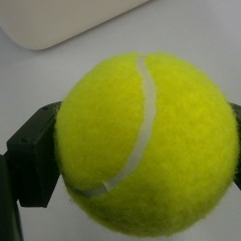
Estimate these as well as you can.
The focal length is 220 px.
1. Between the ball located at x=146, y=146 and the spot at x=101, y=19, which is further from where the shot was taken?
the spot at x=101, y=19
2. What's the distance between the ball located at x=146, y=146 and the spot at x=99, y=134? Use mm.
around 15 millimetres
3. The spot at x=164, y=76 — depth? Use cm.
around 6.9 centimetres
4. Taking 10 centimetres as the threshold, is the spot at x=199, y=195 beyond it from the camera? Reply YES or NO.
NO
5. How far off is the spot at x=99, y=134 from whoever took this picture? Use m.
around 0.066 metres
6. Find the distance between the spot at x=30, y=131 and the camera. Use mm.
around 79 millimetres
